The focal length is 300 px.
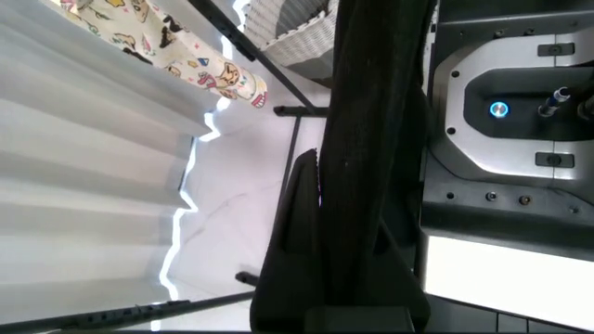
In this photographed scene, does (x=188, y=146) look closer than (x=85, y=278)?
No

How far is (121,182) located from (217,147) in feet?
1.48

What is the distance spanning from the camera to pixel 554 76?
274mm

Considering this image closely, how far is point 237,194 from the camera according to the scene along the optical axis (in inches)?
53.82

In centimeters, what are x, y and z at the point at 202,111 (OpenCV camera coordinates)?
(-48.3, -29.7, 154.6)

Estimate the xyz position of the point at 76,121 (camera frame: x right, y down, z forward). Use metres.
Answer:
(-0.795, -0.175, 1.069)

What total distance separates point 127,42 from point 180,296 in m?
1.16

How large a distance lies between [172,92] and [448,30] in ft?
4.24

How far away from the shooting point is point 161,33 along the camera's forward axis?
22.59 inches

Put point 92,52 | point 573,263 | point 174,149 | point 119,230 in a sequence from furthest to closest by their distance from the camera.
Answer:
point 174,149, point 119,230, point 92,52, point 573,263

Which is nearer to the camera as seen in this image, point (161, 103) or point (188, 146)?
point (161, 103)

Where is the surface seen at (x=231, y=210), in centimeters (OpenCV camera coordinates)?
(-29.2, 18.4, 135.7)

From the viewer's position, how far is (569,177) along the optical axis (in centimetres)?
25.2

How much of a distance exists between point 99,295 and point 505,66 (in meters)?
1.45

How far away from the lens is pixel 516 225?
0.26 meters

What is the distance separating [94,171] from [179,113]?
434 millimetres

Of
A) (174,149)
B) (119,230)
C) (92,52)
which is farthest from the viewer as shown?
(174,149)

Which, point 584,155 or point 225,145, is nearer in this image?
point 584,155

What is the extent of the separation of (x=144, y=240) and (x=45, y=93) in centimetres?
71.8

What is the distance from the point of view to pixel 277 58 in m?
0.96

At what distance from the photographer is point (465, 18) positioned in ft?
1.07

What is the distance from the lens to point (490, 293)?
0.24m

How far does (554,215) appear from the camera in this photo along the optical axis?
0.851ft
